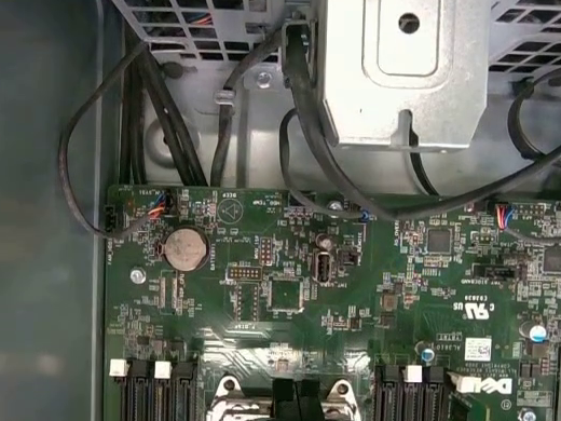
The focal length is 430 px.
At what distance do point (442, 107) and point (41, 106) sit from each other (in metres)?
0.135

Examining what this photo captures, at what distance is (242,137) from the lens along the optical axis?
0.223 metres

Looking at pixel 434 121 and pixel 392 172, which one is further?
pixel 392 172

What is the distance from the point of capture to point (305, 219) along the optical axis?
0.208m

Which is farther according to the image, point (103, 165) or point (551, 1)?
point (103, 165)

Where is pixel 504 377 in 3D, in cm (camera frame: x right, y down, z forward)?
(11.1, 8.3, 20.9)

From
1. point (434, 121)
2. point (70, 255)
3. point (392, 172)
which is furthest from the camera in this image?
point (392, 172)

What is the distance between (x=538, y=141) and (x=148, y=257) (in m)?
0.208

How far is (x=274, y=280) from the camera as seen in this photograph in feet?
0.681

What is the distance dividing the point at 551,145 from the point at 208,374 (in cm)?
21.1

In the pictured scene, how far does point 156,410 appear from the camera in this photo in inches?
7.97

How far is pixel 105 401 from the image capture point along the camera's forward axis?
203 mm

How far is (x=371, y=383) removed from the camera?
0.207m

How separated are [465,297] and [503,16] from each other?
0.124 m

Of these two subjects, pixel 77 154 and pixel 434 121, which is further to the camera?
pixel 77 154

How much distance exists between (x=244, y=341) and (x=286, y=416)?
85 millimetres

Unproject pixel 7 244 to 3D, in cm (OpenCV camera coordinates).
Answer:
(-8.5, 1.1, 13.1)

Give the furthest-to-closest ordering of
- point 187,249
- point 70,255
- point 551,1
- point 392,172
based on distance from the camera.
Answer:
point 392,172, point 187,249, point 70,255, point 551,1

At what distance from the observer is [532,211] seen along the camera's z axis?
0.210m

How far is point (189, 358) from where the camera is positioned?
206mm

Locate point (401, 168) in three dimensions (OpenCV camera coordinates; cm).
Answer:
(6.2, -2.1, 22.2)

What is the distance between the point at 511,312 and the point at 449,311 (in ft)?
0.102

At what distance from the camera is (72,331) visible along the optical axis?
178 mm
